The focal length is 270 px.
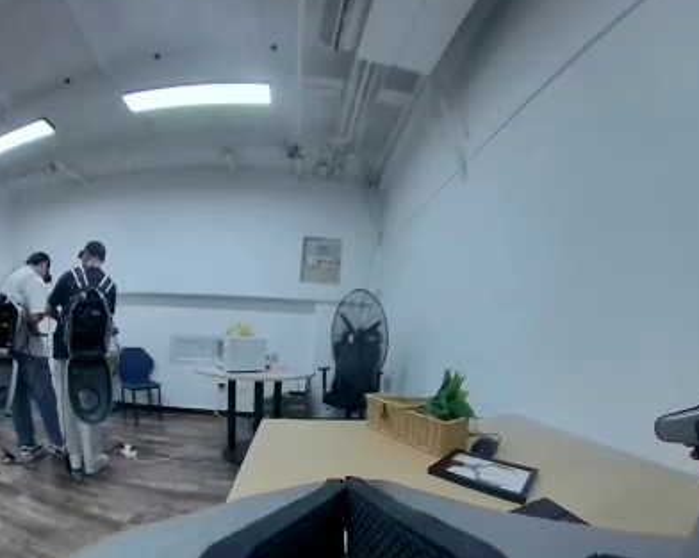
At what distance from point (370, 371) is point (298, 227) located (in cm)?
188.8

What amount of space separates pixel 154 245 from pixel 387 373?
9.881 feet

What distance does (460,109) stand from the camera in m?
1.698

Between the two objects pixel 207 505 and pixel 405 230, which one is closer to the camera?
pixel 207 505

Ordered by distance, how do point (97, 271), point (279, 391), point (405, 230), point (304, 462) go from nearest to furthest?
point (304, 462), point (97, 271), point (279, 391), point (405, 230)

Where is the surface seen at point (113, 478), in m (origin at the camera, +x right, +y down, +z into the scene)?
(-1.533, 1.181, 1.043)

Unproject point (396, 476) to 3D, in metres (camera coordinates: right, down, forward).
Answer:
(0.098, 0.377, 0.427)

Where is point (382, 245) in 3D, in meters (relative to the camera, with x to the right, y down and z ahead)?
(0.374, -0.390, 3.129)

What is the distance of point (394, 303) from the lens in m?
2.552

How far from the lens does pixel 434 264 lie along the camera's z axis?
1.886 m

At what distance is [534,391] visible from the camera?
869 mm

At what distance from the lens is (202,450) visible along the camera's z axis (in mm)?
1708

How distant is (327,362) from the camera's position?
2.895 metres

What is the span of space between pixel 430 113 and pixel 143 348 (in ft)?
12.146

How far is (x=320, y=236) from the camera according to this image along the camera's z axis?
317.0cm

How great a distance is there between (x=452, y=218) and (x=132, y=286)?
10.890 ft

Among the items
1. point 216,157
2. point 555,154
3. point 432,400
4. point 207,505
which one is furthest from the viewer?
point 216,157

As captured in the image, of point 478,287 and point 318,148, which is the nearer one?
point 478,287

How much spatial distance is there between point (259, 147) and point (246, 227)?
0.893 m

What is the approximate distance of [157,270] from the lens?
2.751 metres

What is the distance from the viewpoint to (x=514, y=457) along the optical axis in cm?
51.0

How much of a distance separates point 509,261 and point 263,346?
63.26 inches

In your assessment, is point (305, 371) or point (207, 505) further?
point (305, 371)
